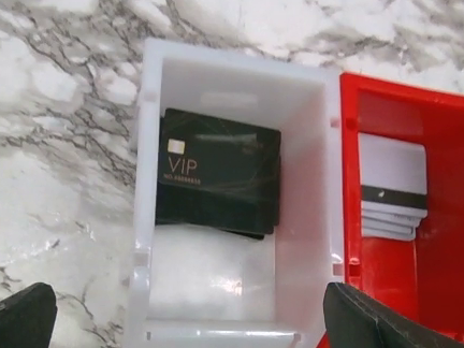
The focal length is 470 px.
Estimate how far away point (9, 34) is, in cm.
31.4
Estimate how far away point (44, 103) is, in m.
0.313
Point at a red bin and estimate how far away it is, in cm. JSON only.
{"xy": [438, 277], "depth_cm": 34.6}
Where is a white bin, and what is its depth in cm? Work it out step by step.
Pixel: (230, 85)
Edge pixels: (136, 200), (342, 210)
Apparent size = √((342 - 136)² + (210 - 200)²) = 206 px
Actual size ≈ 11.9 cm
Depth = focal length · actual size / apparent size = 470 · 11.9 / 206 = 27.2 cm
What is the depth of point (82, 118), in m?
0.319
